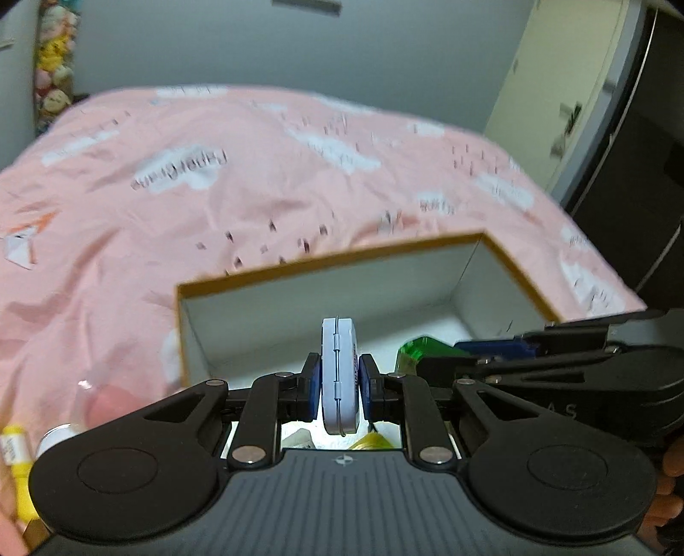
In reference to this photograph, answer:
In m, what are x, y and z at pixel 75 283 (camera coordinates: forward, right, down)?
(0.244, -0.279, -0.002)

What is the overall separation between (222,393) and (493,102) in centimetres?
274.7

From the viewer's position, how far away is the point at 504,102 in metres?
1.958

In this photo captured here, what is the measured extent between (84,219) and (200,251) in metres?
0.197

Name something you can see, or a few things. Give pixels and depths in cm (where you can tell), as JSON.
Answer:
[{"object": "door", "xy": [569, 98], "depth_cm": 145.2}, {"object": "pink cloud-print cover", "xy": [213, 193], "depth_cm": 44.1}, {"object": "open cardboard box", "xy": [342, 260], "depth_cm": 25.5}, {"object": "yellow bottle", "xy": [18, 466]}, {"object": "green bottle", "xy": [422, 348], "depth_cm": 18.1}, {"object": "small white hinged tin", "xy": [337, 371], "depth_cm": 12.2}]

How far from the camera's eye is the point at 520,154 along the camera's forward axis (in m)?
1.937

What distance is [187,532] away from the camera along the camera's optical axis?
37mm

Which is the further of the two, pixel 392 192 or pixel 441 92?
pixel 441 92

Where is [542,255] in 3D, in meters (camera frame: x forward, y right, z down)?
(0.372, 0.270, -0.040)

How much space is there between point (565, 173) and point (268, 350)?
2.183m

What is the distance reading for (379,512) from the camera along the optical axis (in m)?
0.045

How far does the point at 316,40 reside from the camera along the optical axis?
146.6 centimetres

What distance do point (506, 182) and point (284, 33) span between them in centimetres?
150.1

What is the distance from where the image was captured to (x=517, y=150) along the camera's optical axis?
6.395 ft

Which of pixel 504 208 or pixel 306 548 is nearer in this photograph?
pixel 306 548

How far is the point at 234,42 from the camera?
1.330 meters

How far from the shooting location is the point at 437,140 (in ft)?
3.176

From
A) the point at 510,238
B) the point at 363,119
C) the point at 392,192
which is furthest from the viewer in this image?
the point at 363,119
